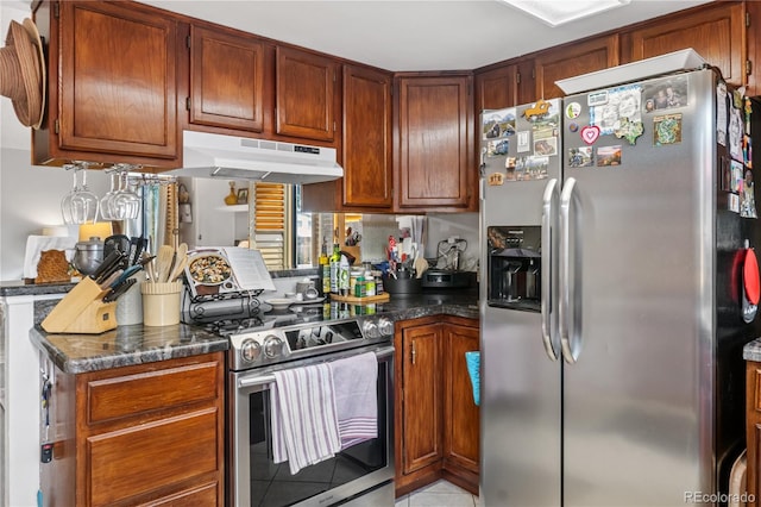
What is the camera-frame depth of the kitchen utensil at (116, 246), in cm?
207.0
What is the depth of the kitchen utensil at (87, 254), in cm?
204.1
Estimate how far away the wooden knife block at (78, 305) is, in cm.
186.0
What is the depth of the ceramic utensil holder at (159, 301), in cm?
203.9
